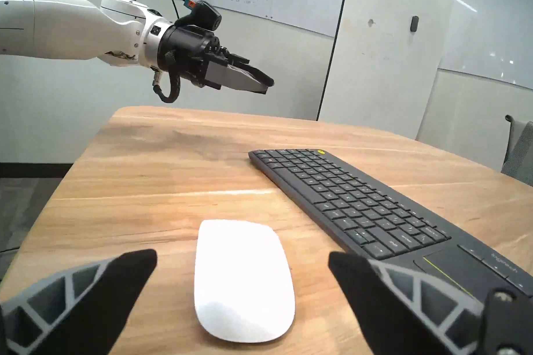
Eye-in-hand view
Query: Give me the direct distance from the dark grey keyboard at pixel (377,206) to the glossy white mouse at pixel (242,280). Answer in a sentence.
Result: Taking depth into account, the dark grey keyboard at pixel (377,206) and the glossy white mouse at pixel (242,280) are 184 millimeters apart.
Query: Is the width of the glossy white mouse at pixel (242,280) above 100 millimeters? Return a boolean.
Result: False
Query: What depth does the camera see the dark grey keyboard at pixel (377,206) at? Answer in a sentence.
Result: As far as I can tell, the dark grey keyboard at pixel (377,206) is 282 millimeters from the camera.
